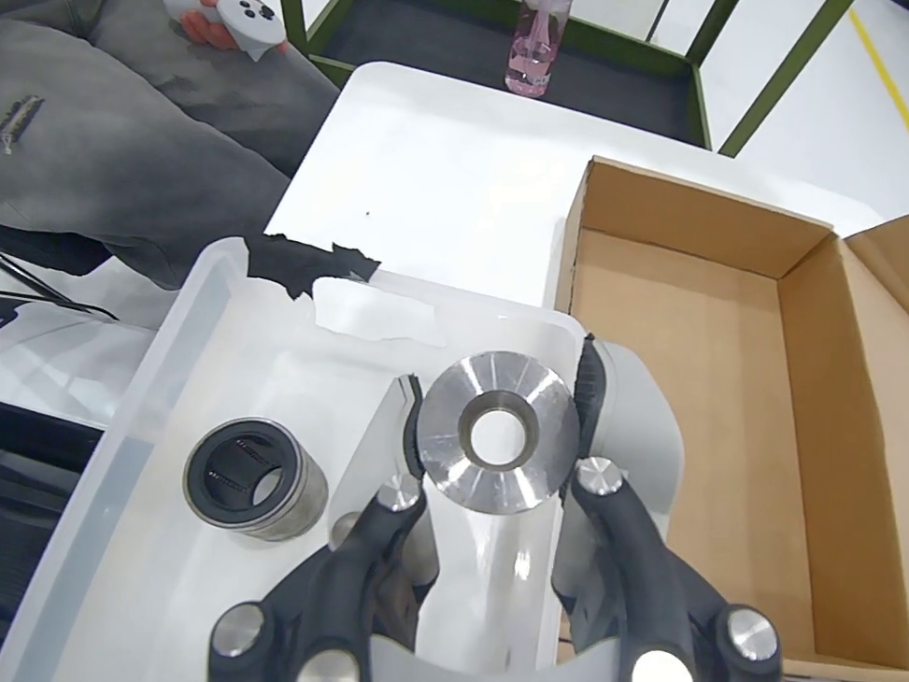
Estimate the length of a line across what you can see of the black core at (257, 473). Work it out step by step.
True size ≈ 5.1 cm
Endpoints: (242, 532), (271, 422)
Size in pixels = sqrt((271 - 242)^2 + (532 - 422)^2) = 114 px
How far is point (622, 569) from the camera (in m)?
0.074
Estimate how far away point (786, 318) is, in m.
0.388
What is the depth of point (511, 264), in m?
0.368
